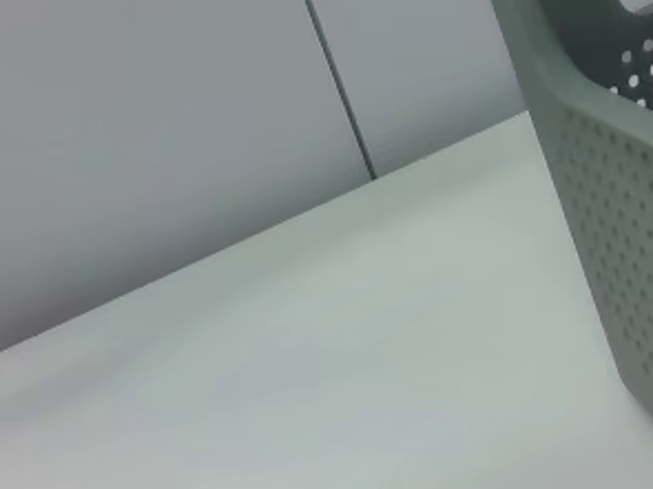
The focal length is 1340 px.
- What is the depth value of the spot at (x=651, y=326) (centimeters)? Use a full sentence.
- Relative to the camera, the spot at (x=651, y=326) sits at a depth of 44 cm.
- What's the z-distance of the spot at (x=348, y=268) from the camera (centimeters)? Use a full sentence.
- The depth at the spot at (x=348, y=268) is 69 cm.
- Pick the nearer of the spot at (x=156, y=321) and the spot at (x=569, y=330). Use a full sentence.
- Between the spot at (x=156, y=321) and the spot at (x=569, y=330), the one that comes first in depth is the spot at (x=569, y=330).
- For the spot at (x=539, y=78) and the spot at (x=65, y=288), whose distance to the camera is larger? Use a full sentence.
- Out of the spot at (x=539, y=78) and the spot at (x=65, y=288), the one further from the camera is the spot at (x=65, y=288).
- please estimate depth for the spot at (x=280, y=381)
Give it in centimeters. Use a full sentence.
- The spot at (x=280, y=381) sits 62 cm from the camera.
